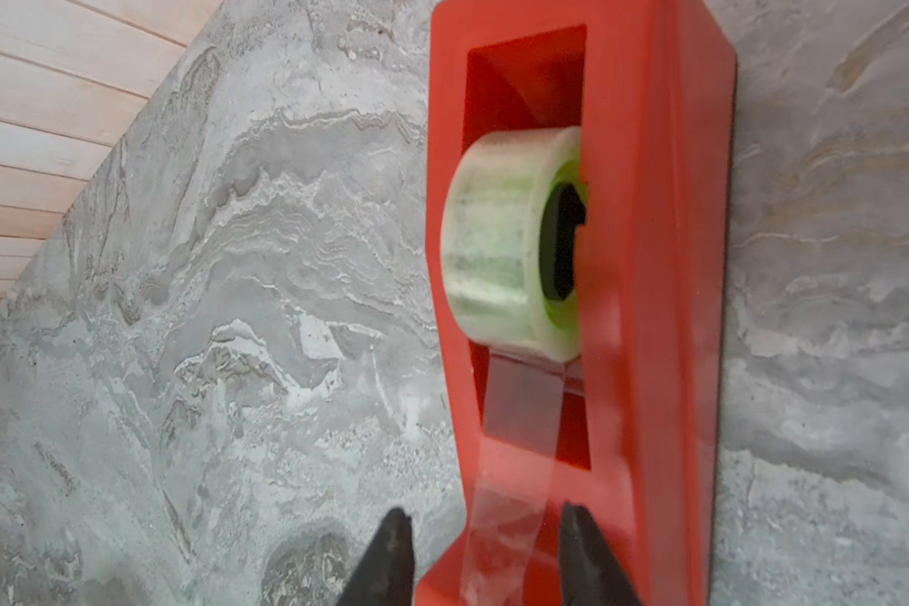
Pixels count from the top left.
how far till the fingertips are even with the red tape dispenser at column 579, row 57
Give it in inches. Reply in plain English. Along where the gripper points, the separation between its tips and the red tape dispenser at column 579, row 57 is 2.2 in.
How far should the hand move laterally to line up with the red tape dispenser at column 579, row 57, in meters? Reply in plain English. Relative to the jaws, the side-to-side position of the red tape dispenser at column 579, row 57 is 0.018 m right.
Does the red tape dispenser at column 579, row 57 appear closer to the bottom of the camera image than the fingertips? No.
